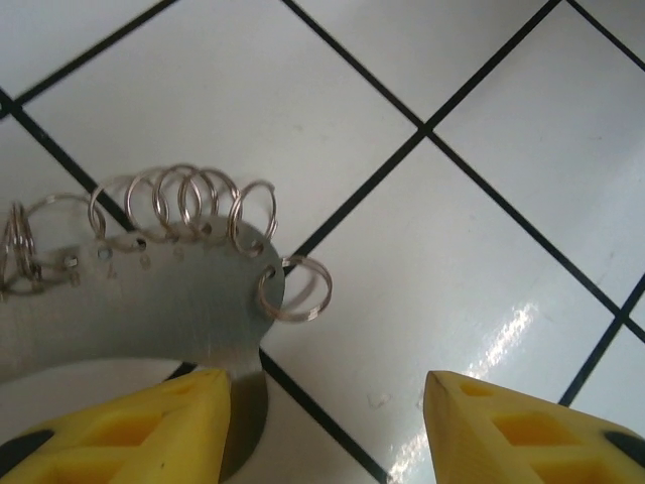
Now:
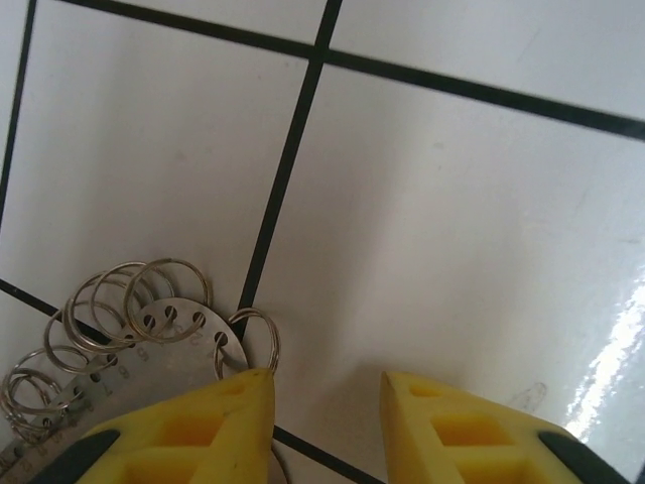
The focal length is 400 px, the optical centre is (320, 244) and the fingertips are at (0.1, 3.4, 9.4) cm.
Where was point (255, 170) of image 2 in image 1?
[352, 170]
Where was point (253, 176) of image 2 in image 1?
[348, 173]
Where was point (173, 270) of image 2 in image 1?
[249, 200]
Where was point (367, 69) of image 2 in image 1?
[449, 155]
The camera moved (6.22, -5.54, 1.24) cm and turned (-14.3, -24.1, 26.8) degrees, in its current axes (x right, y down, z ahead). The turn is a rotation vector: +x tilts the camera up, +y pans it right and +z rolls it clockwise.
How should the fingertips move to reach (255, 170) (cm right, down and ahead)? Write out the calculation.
Same point in image 1: (352, 170)
Lens distortion: small
With the camera's turn undone = (352, 170) rotated by (14.3, 24.1, -26.8) degrees = (470, -7)
Disparity in x = 470 - 255 = 215 px
Pixels from centre = 470 - 320 = 150 px
Depth = (focal length × move right - pixels from centre × move ahead) / disparity = (400 × 6.22 - 150 × 1.24) / 215 = (2488 - 186) / 215 = 2302 / 215 = 10.7 cm
Right of the camera = (x - centre x) × depth / focal length = (255 - 320) × 10.7 / 400 = -1.7 cm
Down from the camera = (y - centre y) × depth / focal length = (170 - 244) × 10.7 / 400 = -2.0 cm
From the fingertips = (right, down, depth) - fingertips = (-1.7, -2.0, 10.7) - (0.1, 3.4, 9.4) = (-1.8, -5.4, 1.3) cm
Is that point where the fingertips would close? no
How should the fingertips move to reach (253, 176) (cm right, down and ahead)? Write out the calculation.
Same point in image 1: (348, 173)
Lens distortion: small
With the camera's turn undone = (348, 173) rotated by (14.3, 24.1, -26.8) degrees = (467, 0)
Disparity in x = 467 - 253 = 214 px
Pixels from centre = 467 - 320 = 147 px
Depth = (focal length × move right - pixels from centre × move ahead) / disparity = (400 × 6.22 - 147 × 1.24) / 214 = (2488 - 182.28) / 214 = 2305.72 / 214 = 10.8 cm
Right of the camera = (x - centre x) × depth / focal length = (253 - 320) × 10.8 / 400 = -1.8 cm
Down from the camera = (y - centre y) × depth / focal length = (176 - 244) × 10.8 / 400 = -1.8 cm
From the fingertips = (right, down, depth) - fingertips = (-1.8, -1.8, 10.8) - (0.1, 3.4, 9.4) = (-1.9, -5.2, 1.4) cm
Is that point where the fingertips would close? no
